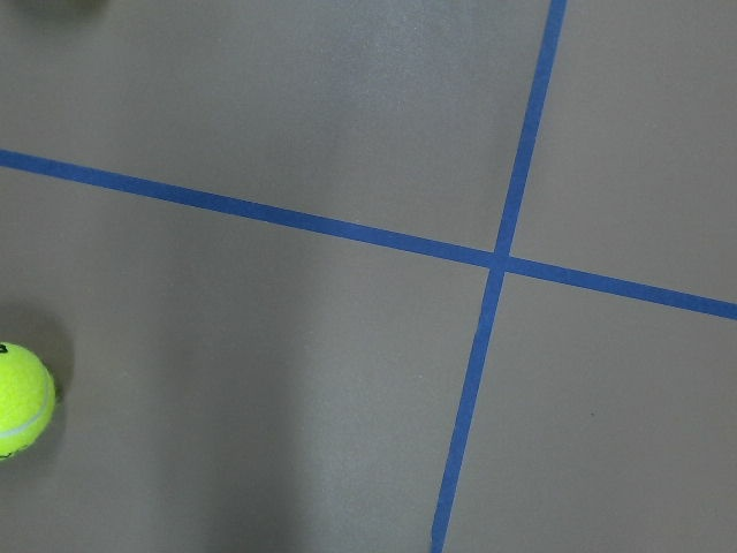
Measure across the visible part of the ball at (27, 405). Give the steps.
Actual size: about 5.3 cm
Endpoints: (27, 350), (27, 446)
Apparent size = 446 - 350 = 96 px
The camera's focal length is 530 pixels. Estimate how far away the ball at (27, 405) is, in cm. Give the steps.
Depth = focal length * actual size / apparent size = 530 * 5.3 / 96 = 29.3 cm
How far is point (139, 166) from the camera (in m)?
0.328
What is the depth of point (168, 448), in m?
0.339
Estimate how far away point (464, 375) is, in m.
0.343
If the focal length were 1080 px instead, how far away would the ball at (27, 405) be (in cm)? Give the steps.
Depth = focal length * actual size / apparent size = 1080 * 5.3 / 96 = 59.6 cm
